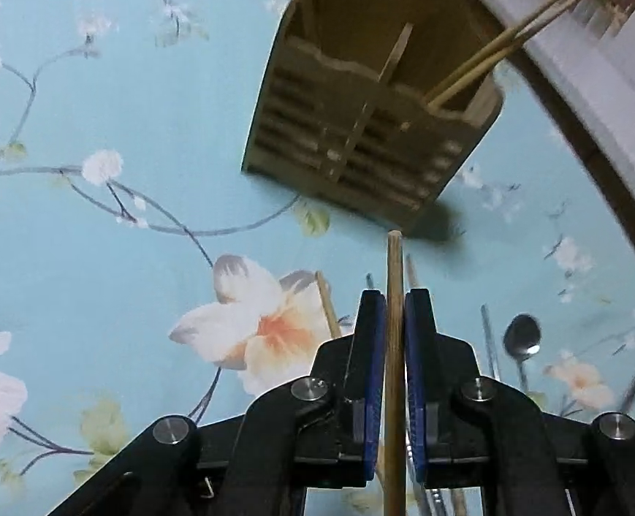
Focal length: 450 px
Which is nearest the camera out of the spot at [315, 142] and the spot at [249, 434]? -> spot at [249, 434]
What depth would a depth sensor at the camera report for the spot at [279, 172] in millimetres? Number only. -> 333
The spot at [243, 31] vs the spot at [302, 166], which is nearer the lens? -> spot at [302, 166]
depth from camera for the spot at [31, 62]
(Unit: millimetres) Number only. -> 321
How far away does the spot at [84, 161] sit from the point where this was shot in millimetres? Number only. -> 293
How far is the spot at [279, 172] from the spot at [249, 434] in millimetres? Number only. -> 274
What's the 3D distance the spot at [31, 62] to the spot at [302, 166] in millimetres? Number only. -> 273
